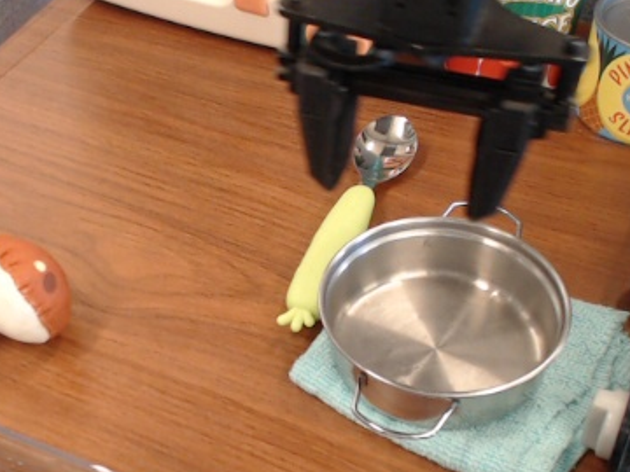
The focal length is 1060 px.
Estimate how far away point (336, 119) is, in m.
0.36
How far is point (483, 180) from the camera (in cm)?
35.9
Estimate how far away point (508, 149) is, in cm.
34.7
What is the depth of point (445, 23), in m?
0.33
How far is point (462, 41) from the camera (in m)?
0.33
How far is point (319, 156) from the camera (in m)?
0.38
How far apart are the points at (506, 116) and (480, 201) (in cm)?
3.7
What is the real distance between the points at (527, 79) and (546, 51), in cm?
1.2
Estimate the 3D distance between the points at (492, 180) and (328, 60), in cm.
6.8
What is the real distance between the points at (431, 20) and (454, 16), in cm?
0.7
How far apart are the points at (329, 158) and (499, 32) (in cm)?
7.2
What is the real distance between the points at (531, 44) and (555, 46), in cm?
0.8
